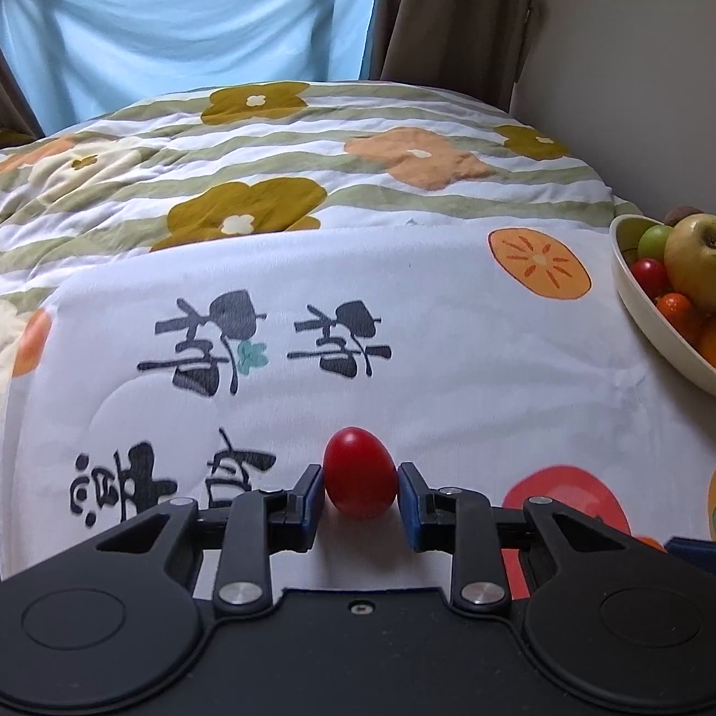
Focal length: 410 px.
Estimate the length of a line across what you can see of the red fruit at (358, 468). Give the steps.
Real span ≈ 3.5 cm
Opposite edges: (350, 427), (368, 518)
Apparent span = √((368 − 350)² + (518 − 427)²) = 93 px
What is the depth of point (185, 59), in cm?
95.4
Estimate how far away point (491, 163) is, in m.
0.77
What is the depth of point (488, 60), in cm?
108.7
